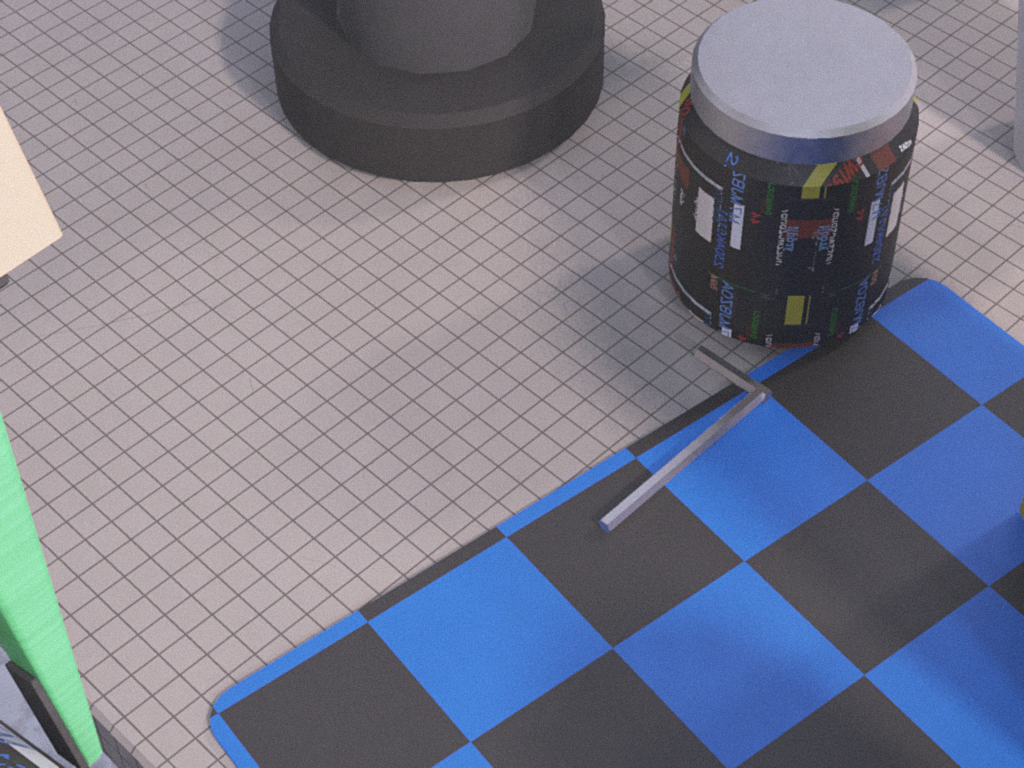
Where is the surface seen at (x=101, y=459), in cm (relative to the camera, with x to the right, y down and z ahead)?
(-14.3, 2.6, 65.3)

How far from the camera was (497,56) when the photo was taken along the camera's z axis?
742mm

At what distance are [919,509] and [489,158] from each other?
8.77 inches

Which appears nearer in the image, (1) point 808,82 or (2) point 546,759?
(2) point 546,759

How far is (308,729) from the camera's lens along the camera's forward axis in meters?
0.577

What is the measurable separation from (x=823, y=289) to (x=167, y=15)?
1.102ft

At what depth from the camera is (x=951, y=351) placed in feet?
2.228

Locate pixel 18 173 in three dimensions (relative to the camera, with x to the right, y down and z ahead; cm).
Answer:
(-7.2, -3.1, 27.2)

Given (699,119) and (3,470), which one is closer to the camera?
(3,470)

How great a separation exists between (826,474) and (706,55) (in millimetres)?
148

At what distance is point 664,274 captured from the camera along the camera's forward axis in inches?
27.95

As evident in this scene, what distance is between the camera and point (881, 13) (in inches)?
32.13

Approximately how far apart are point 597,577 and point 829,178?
15.2cm

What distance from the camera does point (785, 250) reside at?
0.638 metres

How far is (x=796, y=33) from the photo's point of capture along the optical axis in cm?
63.8

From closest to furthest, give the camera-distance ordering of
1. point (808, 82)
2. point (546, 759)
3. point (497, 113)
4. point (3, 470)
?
point (3, 470) → point (546, 759) → point (808, 82) → point (497, 113)

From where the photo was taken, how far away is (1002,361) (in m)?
0.675
